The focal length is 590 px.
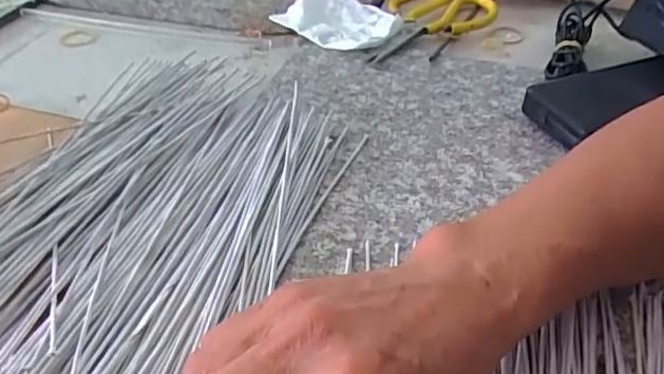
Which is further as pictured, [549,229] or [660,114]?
[660,114]

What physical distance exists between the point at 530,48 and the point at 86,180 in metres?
0.409

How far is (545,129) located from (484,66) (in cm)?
11.4

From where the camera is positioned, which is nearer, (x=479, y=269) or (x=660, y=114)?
(x=479, y=269)

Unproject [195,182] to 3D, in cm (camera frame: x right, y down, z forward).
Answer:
(-8.5, -0.3, 37.4)

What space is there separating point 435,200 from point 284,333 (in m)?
0.201

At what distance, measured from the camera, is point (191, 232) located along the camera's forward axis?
341 millimetres

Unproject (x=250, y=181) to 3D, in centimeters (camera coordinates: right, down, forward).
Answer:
(-5.1, -0.3, 37.4)

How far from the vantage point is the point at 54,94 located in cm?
52.2

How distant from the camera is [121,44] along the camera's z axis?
59.2cm

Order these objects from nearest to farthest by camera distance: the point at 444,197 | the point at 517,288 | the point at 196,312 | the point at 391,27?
1. the point at 517,288
2. the point at 196,312
3. the point at 444,197
4. the point at 391,27

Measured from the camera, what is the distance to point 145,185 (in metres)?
0.372

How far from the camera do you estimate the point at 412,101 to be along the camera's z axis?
1.541ft

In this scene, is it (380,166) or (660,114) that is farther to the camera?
(380,166)

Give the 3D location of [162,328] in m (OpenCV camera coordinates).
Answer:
(-0.083, 0.069, 0.290)

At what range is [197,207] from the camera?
35.7cm

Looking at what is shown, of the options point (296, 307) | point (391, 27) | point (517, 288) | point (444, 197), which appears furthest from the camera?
point (391, 27)

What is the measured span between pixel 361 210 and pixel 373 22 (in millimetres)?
267

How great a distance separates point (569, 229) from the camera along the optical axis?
252 mm

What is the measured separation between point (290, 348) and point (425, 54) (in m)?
0.395

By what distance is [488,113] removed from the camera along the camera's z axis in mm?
458

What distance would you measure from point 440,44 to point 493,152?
6.81 inches

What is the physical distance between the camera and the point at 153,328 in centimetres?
28.9
